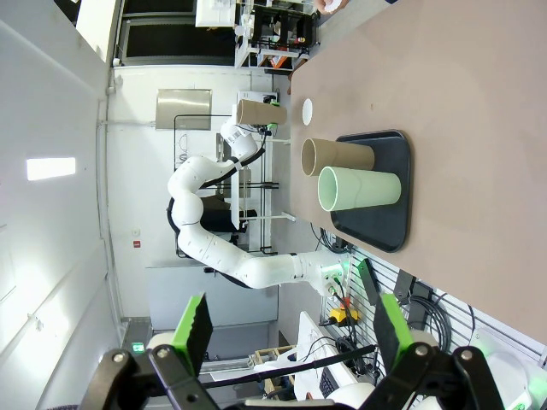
**Please work out how wide the mint cup at (x=344, y=188) is.**
7.2 cm

**Is the black tray or is the mint cup at (x=344, y=188) the farther one from the camera?**
The black tray

